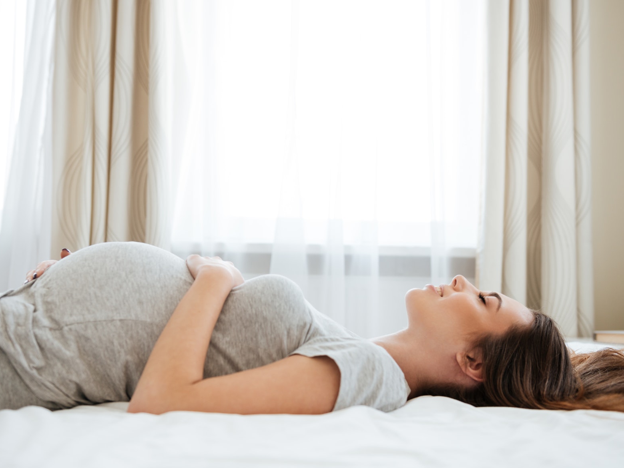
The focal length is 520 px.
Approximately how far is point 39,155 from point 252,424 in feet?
6.38

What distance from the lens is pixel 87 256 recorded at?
37.9 inches

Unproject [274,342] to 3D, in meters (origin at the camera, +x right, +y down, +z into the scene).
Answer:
(-0.07, 0.19, 0.91)

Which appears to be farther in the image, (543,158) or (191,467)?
(543,158)

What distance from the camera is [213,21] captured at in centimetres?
230

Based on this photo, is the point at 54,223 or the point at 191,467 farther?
the point at 54,223

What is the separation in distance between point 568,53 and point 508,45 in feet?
0.85

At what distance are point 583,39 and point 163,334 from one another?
7.57 ft

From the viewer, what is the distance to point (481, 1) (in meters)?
2.42

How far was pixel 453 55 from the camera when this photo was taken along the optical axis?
2403 millimetres

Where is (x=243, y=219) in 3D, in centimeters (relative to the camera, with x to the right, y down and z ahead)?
(-30, -6, 230)

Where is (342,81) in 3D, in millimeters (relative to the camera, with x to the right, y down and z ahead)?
(131, -668, 2311)

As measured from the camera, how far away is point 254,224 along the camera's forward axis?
2314 mm

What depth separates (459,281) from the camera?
1.08m

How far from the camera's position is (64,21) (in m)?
2.24

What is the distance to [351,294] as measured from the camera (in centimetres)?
228

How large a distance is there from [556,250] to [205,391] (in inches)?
74.5

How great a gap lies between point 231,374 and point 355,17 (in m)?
1.90

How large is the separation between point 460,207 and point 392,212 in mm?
316

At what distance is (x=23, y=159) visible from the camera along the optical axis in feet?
7.21
